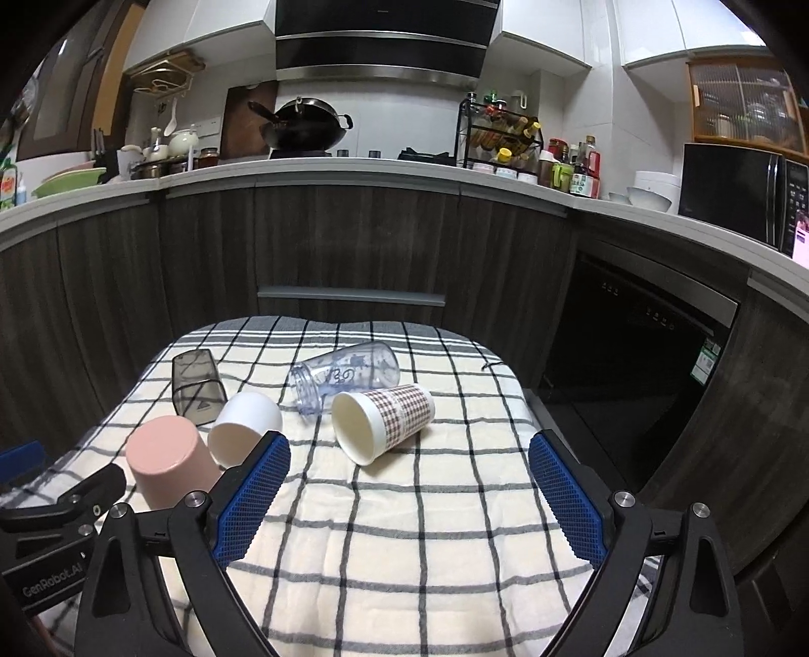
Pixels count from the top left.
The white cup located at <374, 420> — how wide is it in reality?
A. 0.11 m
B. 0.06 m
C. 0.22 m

B

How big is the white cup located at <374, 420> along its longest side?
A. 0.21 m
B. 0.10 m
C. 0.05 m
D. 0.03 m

B

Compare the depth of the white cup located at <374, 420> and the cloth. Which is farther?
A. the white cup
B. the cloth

A

